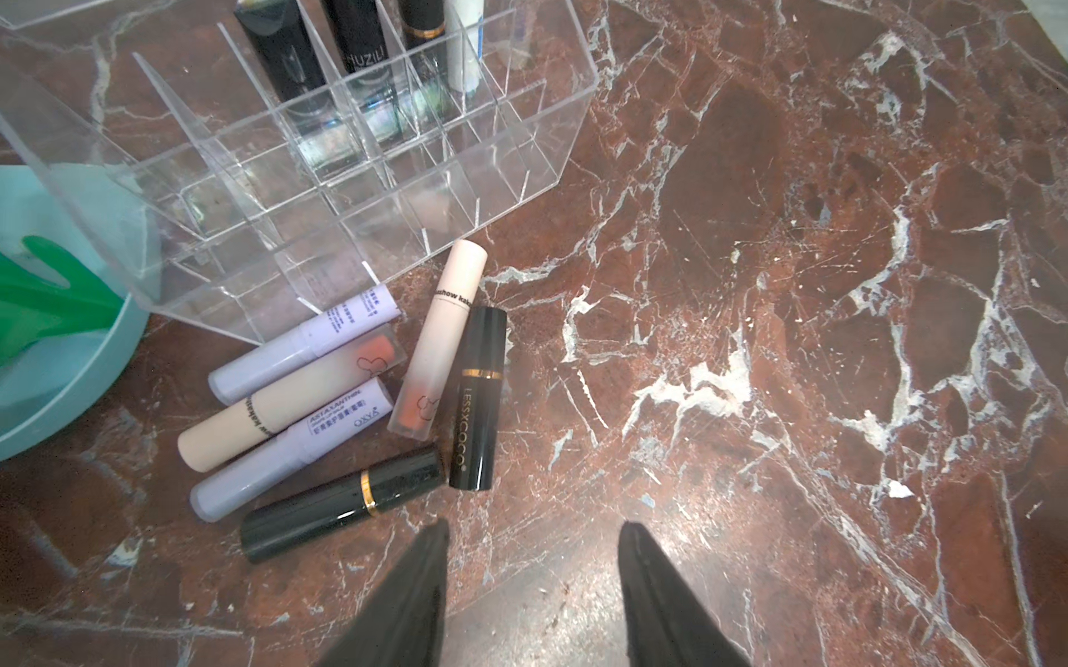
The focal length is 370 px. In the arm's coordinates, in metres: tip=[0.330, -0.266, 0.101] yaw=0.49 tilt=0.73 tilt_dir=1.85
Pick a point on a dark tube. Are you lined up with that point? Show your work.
Dark tube: at (369, 492)
Spot straight below the gripper: (498, 488)
Gap right in the image ≈ -0.055 m
Gap up in the image ≈ 0.002 m
Image right, in the arm's axes = (cos(yaw), sin(yaw)) = (cos(0.49), sin(0.49)) = (0.882, 0.471)
Image up, in the arm's axes = (-sin(yaw), cos(yaw)) = (-0.471, 0.882)
Move = gap right * image right + gap up * image up = -0.055 * (0.882, 0.471) + 0.002 * (-0.471, 0.882) = (-0.049, -0.024) m
Target = tip + move = (0.330, -0.266) + (-0.049, -0.024) = (0.281, -0.290) m
Length of the move = sqrt((-0.049)^2 + (-0.024)^2) = 0.055 m
Lined up (within 0.02 m)? 0.055 >= 0.02, so no
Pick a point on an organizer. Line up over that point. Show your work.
Organizer: at (272, 218)
Spot straight below the gripper: (498, 488)
Gap right in the image ≈ -0.116 m
Gap up in the image ≈ 0.123 m
Image right, in the arm's axes = (cos(yaw), sin(yaw)) = (cos(0.49), sin(0.49)) = (0.882, 0.471)
Image up, in the arm's axes = (-sin(yaw), cos(yaw)) = (-0.471, 0.882)
Move = gap right * image right + gap up * image up = -0.116 * (0.882, 0.471) + 0.123 * (-0.471, 0.882) = (-0.160, 0.054) m
Target = tip + move = (0.330, -0.266) + (-0.160, 0.054) = (0.170, -0.212) m
Length of the move = sqrt((-0.160)^2 + 0.054^2) = 0.169 m
Lined up before moving (within 0.02 m)? 0.169 >= 0.02, so no
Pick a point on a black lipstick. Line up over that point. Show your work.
Black lipstick: at (487, 323)
Spot straight below the gripper: (498, 488)
Gap right in the image ≈ -0.009 m
Gap up in the image ≈ 0.073 m
Image right, in the arm's axes = (cos(yaw), sin(yaw)) = (cos(0.49), sin(0.49)) = (0.882, 0.471)
Image up, in the arm's axes = (-sin(yaw), cos(yaw)) = (-0.471, 0.882)
Move = gap right * image right + gap up * image up = -0.009 * (0.882, 0.471) + 0.073 * (-0.471, 0.882) = (-0.042, 0.060) m
Target = tip + move = (0.330, -0.266) + (-0.042, 0.060) = (0.288, -0.206) m
Length of the move = sqrt((-0.042)^2 + 0.060^2) = 0.073 m
Lined up before moving (within 0.02 m)? 0.073 >= 0.02, so no
